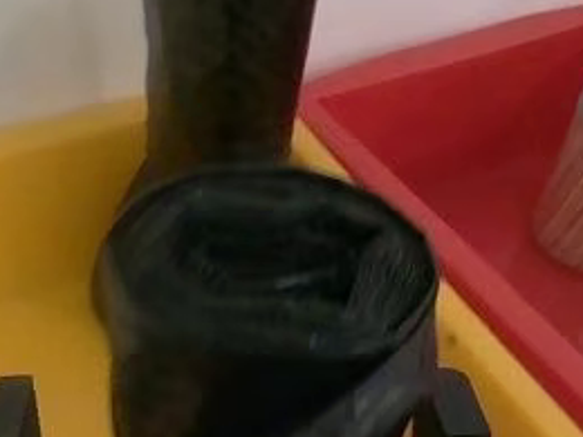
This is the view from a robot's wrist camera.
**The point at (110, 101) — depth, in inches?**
It's roughly 12.5 in from the lens.

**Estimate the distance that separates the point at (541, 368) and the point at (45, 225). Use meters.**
roughly 0.175 m

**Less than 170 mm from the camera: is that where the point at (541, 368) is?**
No.

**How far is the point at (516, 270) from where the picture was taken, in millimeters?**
Its depth is about 387 mm.

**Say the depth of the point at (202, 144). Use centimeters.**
Roughly 25.0 cm from the viewpoint.

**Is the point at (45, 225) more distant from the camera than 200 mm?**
Yes.

